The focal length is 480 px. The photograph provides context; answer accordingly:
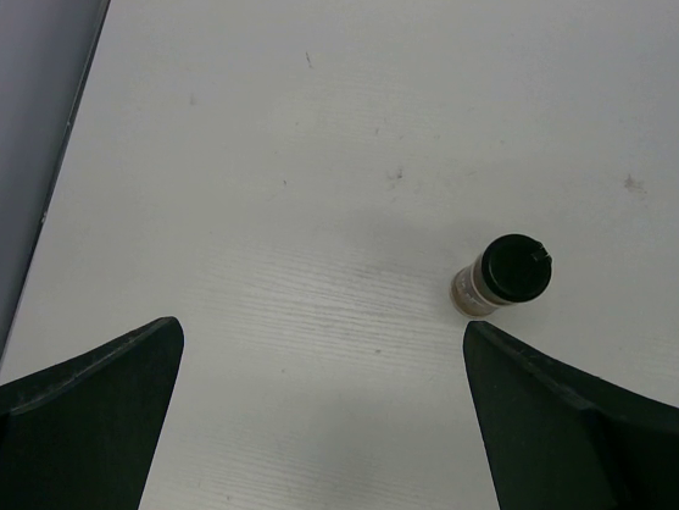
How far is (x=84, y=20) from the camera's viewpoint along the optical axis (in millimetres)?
465

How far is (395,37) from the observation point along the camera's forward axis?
43.0cm

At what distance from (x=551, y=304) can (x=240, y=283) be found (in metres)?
0.25

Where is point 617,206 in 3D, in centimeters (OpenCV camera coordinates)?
(22.7, -3.9, 38.7)

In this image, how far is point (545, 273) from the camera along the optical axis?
0.894 ft

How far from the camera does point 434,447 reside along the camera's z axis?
349mm

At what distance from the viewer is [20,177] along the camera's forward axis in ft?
1.39

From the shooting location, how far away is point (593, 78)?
1.360ft

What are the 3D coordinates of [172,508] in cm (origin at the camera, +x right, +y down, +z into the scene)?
(-12.5, 18.9, 34.5)

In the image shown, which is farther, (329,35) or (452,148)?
(329,35)

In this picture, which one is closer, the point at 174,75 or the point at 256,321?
the point at 256,321

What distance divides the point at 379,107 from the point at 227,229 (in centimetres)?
16.6

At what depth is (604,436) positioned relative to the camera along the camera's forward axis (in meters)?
0.07

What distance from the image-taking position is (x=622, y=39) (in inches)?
16.63

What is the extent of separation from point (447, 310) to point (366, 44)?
0.804ft

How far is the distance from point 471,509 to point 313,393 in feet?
0.47

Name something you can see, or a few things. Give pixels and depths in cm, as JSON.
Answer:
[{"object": "side wall", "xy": [16, 133], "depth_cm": 41.8}]

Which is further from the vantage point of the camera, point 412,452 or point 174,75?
point 174,75
